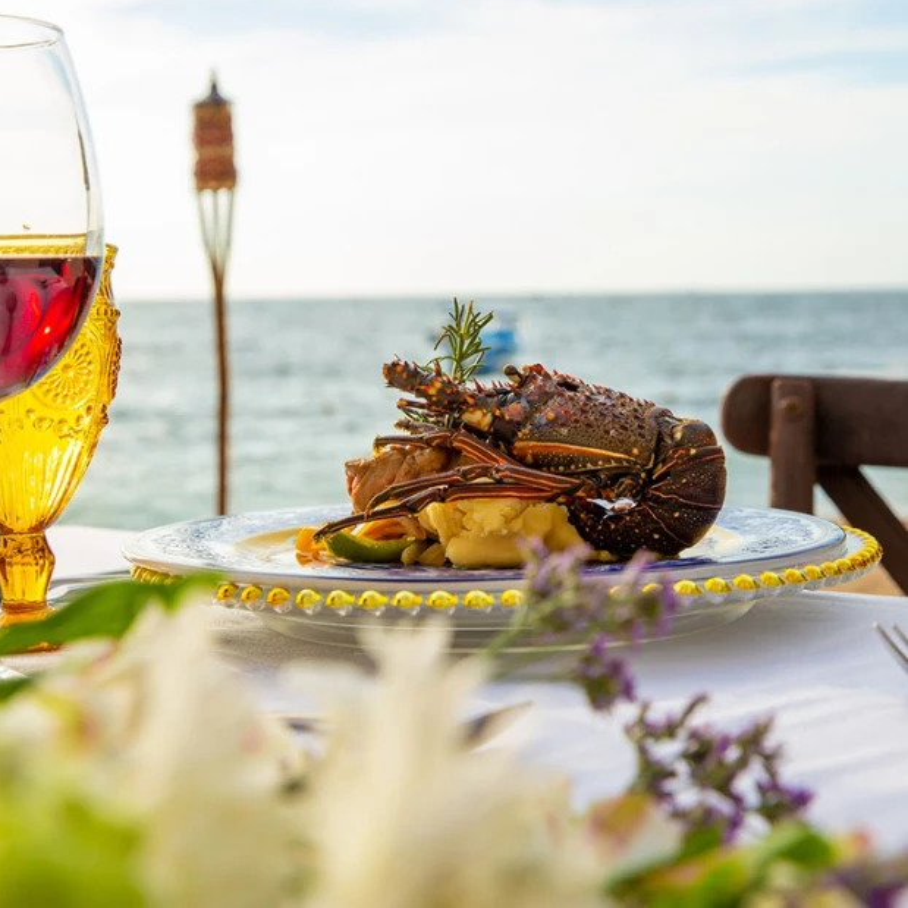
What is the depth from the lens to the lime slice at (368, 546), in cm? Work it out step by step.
Edges: (325, 544), (403, 553)
Real span across the line of sight ≈ 3.1 cm
Span in the image = √((403 − 325)² + (553 − 544)²) = 79 px
Focal length ≈ 1700 px
Distance = focal length × real span ÷ span in the image = 1700 × 3.1 ÷ 79 = 66.7 cm
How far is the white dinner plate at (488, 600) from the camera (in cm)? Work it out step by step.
Edges: (125, 558), (880, 558)
Real span across the line of sight ≈ 25.7 cm
Span in the image = 880 − 125 = 755 px
Distance = focal length × real span ÷ span in the image = 1700 × 25.7 ÷ 755 = 57.9 cm
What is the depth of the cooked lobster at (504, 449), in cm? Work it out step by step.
Edges: (375, 447), (725, 470)
Real span across the line of sight ≈ 15.0 cm
Span in the image = √((725 − 375)² + (470 − 447)²) = 351 px
Distance = focal length × real span ÷ span in the image = 1700 × 15.0 ÷ 351 = 72.6 cm
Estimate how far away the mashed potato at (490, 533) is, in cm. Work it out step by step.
Edges: (433, 534), (577, 531)
Real span across the line of sight ≈ 5.5 cm
Span in the image = √((577 − 433)² + (534 − 531)²) = 144 px
Distance = focal length × real span ÷ span in the image = 1700 × 5.5 ÷ 144 = 64.9 cm
